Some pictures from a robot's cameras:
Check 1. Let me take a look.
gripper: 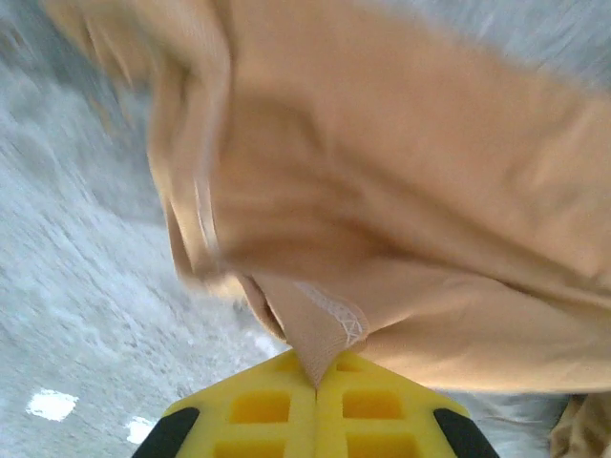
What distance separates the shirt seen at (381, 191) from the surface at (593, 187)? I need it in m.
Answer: 0.155m
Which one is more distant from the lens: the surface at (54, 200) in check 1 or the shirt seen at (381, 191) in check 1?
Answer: the shirt seen at (381, 191) in check 1
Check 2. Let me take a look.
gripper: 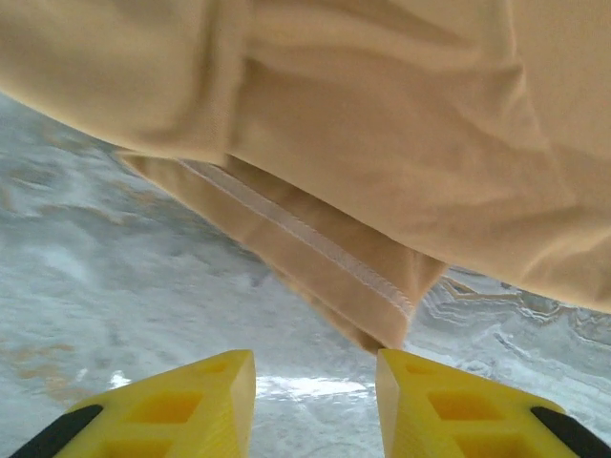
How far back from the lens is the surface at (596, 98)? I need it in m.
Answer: 0.145m
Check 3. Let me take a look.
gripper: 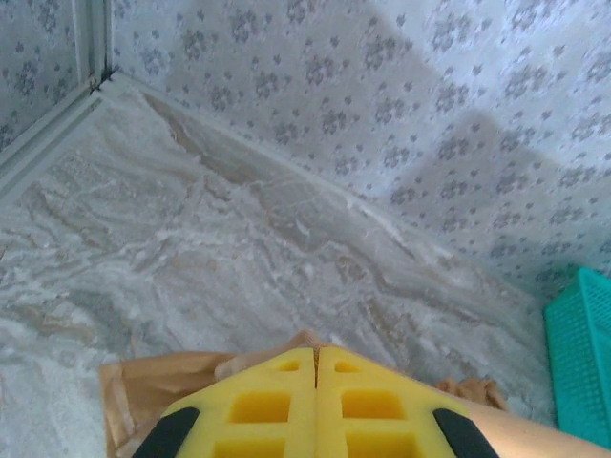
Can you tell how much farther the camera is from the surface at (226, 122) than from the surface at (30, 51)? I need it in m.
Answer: 0.160m
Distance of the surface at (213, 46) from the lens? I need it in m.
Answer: 0.532m
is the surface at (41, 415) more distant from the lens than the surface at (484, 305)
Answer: no
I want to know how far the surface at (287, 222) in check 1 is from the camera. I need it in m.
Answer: 0.206m
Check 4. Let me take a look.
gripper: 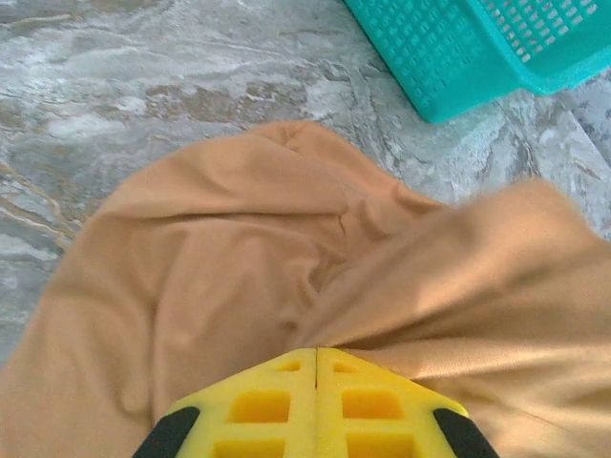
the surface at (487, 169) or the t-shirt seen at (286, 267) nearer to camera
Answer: the t-shirt seen at (286, 267)
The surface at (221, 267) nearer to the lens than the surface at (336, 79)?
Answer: yes
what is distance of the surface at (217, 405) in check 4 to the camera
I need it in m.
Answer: 0.064m
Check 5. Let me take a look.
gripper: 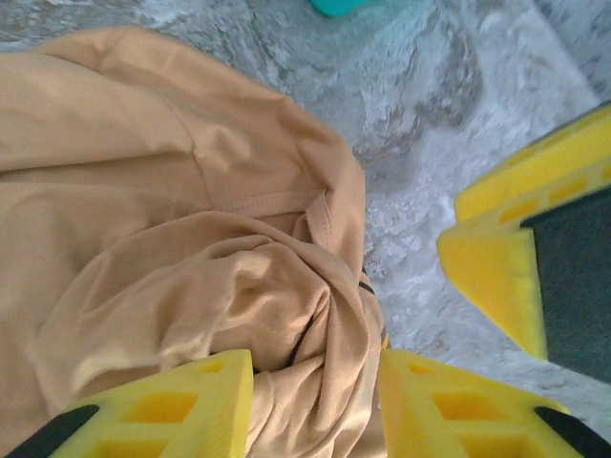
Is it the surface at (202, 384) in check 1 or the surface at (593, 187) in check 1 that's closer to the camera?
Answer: the surface at (202, 384) in check 1
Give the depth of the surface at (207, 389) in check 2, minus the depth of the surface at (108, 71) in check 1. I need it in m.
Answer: -0.114m
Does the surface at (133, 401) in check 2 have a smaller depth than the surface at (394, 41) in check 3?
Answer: yes
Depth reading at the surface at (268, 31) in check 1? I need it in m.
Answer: 0.200m
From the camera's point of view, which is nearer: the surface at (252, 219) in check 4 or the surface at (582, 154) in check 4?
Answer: the surface at (252, 219) in check 4
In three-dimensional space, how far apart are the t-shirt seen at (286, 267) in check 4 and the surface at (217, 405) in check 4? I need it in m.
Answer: 0.143m
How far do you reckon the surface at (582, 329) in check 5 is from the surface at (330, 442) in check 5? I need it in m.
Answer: 0.112m
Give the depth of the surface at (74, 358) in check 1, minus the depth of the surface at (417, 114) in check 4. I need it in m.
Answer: -0.163m
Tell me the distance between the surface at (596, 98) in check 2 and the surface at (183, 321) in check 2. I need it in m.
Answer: 0.182m
